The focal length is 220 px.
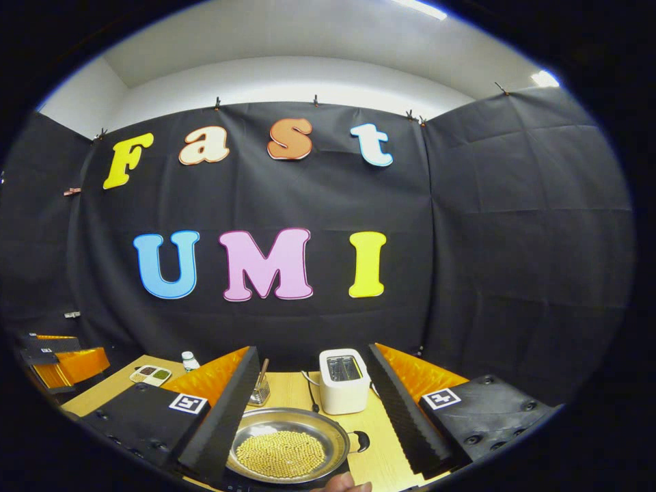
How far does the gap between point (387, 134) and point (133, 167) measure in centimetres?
136.2

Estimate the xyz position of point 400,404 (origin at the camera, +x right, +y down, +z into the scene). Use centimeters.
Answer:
(3.5, 7.9, 7.0)

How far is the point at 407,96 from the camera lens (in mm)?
1289

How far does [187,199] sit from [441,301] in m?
1.289

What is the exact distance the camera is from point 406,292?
0.984 meters

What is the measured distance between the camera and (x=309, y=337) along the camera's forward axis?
86.2cm

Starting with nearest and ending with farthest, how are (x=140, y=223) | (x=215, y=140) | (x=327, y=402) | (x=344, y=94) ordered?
(x=327, y=402), (x=140, y=223), (x=215, y=140), (x=344, y=94)

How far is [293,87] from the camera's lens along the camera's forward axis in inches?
42.32

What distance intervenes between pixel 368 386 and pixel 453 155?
122.3 cm

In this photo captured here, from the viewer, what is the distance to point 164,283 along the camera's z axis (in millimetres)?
736

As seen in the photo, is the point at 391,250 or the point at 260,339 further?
the point at 391,250

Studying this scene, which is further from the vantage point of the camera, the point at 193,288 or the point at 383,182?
the point at 383,182

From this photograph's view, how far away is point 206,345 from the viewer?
767mm

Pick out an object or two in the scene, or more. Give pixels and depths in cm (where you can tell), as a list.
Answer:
- wire holder [259,393]
- pot [288,447]
- toaster [344,379]: 45.5 cm

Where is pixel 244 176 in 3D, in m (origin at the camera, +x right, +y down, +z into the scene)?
(-0.353, -0.341, 0.855)

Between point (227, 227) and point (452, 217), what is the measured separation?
1035mm

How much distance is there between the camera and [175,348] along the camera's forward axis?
729 mm

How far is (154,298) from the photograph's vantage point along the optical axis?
0.726 metres
